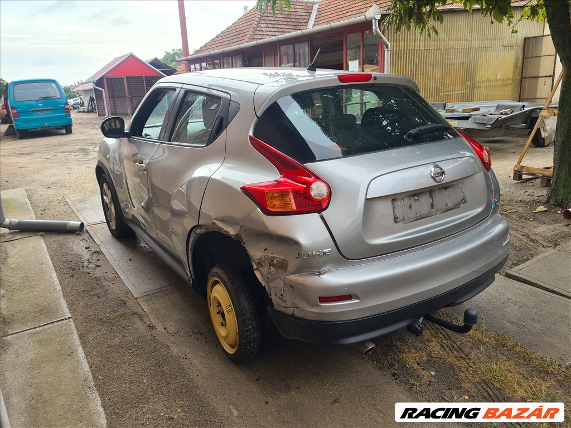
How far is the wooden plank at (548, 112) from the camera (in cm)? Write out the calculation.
Opposite edges: (540, 112), (557, 112)
Real span ≈ 22.8 cm
Span in the image = 557 − 540 = 17 px
Focal length ≈ 470 px
Distance = focal length × real span / span in the image = 470 × 22.8 / 17 = 630.4 cm
